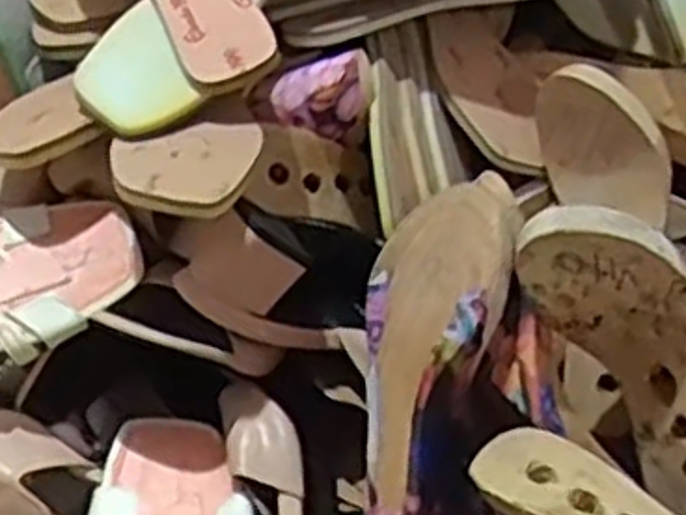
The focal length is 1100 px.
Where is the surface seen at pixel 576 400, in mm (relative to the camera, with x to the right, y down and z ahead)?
(154, 94, 719)

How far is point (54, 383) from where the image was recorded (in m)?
0.78

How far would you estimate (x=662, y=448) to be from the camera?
0.65 m

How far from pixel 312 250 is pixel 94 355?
0.19 metres

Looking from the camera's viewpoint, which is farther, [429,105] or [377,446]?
[429,105]

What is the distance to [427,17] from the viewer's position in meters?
0.79

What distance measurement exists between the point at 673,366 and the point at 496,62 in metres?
0.27

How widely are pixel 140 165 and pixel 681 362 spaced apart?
13.19 inches

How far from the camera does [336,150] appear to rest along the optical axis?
0.75 meters

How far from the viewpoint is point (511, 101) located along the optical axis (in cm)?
76.9

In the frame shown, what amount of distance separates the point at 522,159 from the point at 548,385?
16.8 cm

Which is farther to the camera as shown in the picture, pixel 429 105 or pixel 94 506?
pixel 429 105

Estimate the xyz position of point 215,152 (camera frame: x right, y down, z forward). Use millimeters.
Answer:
(-74, -62, 648)

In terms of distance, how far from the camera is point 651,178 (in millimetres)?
708

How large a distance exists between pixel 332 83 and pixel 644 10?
0.855ft

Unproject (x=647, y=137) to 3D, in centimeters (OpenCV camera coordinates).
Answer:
(19.4, -7.6, 69.3)

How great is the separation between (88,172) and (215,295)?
12.7cm

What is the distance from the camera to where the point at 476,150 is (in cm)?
75.7

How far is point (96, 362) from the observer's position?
30.28 inches

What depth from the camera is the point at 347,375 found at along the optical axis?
2.303 ft

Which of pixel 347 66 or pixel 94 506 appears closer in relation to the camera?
pixel 94 506
